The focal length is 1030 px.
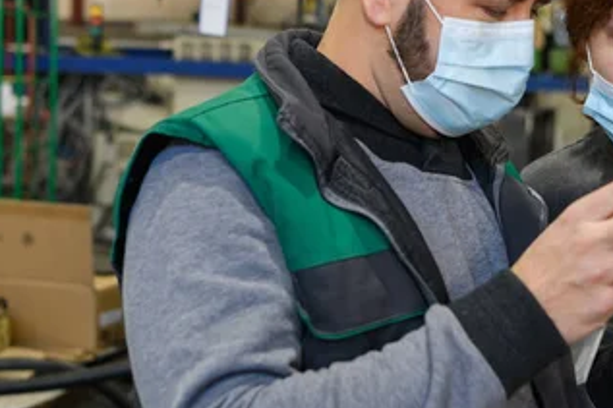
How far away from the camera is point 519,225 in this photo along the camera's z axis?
1.17 meters

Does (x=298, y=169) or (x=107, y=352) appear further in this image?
(x=107, y=352)

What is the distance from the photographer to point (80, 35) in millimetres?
5429

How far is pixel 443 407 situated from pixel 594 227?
0.20 metres

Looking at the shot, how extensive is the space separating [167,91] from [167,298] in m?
4.92

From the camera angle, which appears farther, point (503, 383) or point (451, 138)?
point (451, 138)

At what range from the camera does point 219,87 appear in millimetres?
4885

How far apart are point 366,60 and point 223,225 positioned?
0.98 feet

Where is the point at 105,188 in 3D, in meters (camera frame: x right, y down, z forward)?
(-1.01, -0.08, 5.29)

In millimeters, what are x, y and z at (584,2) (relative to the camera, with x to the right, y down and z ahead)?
(421, -305, 1522)

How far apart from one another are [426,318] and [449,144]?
1.16 ft

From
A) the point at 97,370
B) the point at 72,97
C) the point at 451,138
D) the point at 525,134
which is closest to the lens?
the point at 451,138

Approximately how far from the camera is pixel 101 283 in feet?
8.59

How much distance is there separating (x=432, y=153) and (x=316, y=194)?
0.70ft

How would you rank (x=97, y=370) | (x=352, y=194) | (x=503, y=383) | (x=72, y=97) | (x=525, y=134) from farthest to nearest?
(x=72, y=97), (x=525, y=134), (x=97, y=370), (x=352, y=194), (x=503, y=383)

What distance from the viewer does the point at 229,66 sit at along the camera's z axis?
4.78 meters

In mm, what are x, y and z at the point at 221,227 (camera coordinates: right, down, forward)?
(-75, 20, 933)

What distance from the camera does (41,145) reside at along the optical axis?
5.41 metres

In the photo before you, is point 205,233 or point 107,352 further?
point 107,352

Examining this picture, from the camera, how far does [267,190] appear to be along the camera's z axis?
980 millimetres

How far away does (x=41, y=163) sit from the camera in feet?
18.6

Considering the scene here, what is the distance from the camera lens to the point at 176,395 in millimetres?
876

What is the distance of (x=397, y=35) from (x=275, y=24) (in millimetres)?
4911
